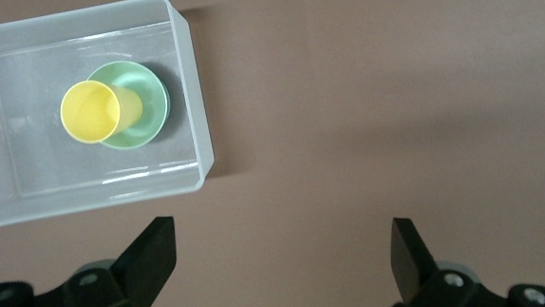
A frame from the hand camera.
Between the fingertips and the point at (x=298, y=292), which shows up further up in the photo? The fingertips.
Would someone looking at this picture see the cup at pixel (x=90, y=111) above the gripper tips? Yes.
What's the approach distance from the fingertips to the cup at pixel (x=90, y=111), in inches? 13.0 inches.
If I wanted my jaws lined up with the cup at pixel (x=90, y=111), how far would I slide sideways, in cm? 28.1 centimeters left.
